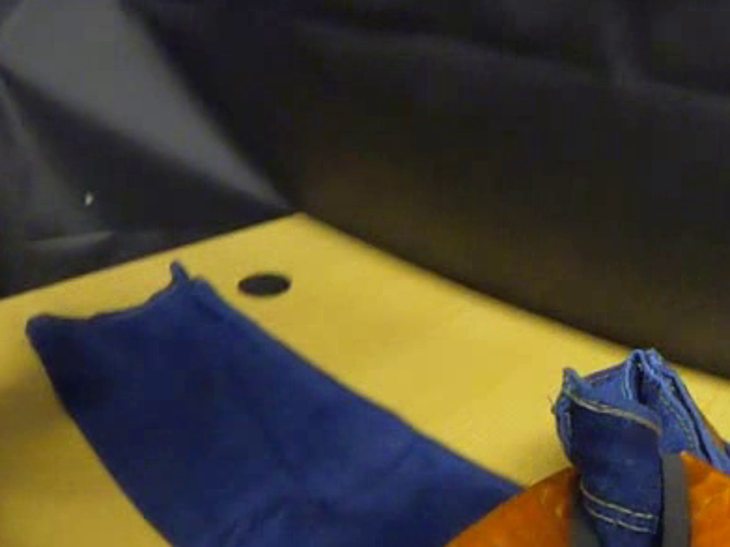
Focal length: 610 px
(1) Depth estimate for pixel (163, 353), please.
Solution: 20.8 in
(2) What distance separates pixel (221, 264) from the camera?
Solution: 27.7 in
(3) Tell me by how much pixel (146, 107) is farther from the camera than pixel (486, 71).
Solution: 20.0 in
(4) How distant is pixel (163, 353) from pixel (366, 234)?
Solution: 10.4 in
